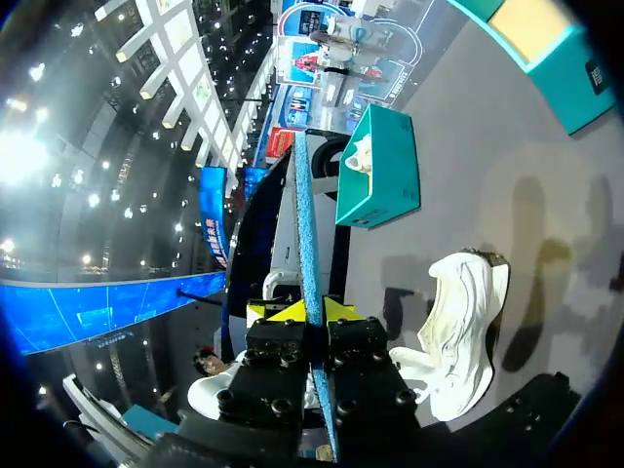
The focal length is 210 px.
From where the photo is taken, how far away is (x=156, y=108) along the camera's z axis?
3819mm

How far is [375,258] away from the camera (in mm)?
720

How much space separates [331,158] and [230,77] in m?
7.552

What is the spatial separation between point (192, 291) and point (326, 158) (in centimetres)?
692.5

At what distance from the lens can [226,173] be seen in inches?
275.55

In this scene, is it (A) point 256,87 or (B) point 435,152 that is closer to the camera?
(B) point 435,152

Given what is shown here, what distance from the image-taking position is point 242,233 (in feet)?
8.905

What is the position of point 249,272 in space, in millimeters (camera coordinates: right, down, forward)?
(-929, 650, 2692)

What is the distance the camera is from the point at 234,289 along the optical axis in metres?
2.601

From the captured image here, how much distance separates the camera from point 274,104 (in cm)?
733.1

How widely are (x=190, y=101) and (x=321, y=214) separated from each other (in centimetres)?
612.5

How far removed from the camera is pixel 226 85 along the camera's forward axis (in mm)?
6634

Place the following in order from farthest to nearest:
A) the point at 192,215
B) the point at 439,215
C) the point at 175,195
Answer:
the point at 192,215 → the point at 175,195 → the point at 439,215

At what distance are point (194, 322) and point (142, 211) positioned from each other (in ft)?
15.187

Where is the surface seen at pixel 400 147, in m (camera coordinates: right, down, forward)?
(0.224, -0.208, 0.497)

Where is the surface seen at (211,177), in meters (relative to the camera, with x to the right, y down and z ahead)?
(-3.890, -1.744, 6.797)

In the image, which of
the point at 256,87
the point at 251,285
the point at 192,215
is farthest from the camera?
the point at 256,87

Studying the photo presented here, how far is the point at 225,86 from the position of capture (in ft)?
21.656

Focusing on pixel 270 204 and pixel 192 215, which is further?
pixel 192 215

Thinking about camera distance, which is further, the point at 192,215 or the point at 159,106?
the point at 192,215

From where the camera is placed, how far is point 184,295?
6.049 metres

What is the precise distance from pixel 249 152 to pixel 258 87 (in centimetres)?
314.3

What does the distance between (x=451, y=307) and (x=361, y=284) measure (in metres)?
0.612
